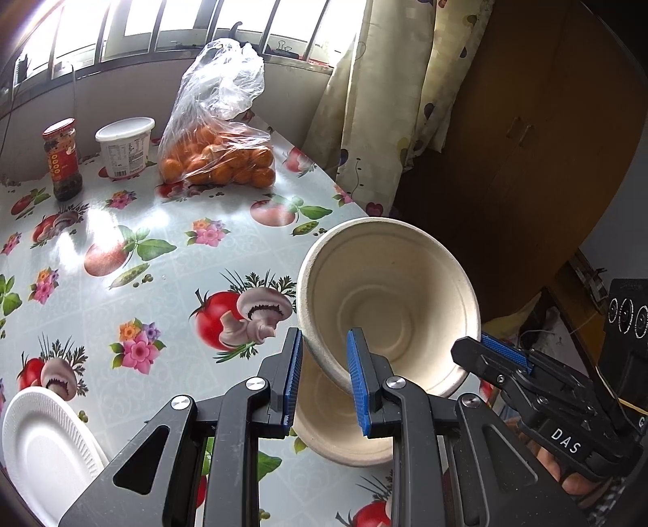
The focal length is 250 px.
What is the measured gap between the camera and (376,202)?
0.56 m

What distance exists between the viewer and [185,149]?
316mm

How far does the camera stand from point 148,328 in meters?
0.19

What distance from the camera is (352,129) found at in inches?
19.06

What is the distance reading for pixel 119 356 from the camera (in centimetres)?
16.2

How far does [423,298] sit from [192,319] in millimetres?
210

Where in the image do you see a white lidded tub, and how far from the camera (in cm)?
(126,148), 27.6 cm

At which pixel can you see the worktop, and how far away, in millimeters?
[162,251], 252 millimeters

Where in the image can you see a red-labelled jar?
(63, 160)

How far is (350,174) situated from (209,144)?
31.9 centimetres

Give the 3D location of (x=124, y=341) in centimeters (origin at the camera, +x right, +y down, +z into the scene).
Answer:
(-18.5, 6.5, 17.2)

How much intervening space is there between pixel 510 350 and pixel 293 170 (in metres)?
0.44

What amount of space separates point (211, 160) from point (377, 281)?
31.7cm

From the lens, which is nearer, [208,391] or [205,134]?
[208,391]

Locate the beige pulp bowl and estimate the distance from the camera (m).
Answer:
[389, 300], 0.193 m

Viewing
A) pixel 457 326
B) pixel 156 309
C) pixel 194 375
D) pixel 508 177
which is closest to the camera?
pixel 457 326

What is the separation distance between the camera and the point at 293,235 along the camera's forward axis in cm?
33.8

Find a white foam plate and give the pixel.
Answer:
(45,450)

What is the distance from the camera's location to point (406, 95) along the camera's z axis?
419 millimetres

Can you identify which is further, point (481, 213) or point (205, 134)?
point (481, 213)

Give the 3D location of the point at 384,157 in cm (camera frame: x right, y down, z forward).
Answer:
(13.9, -25.8, 50.5)

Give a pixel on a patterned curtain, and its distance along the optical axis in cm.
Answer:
(381, 101), 43.4 cm

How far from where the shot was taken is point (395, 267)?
0.19m
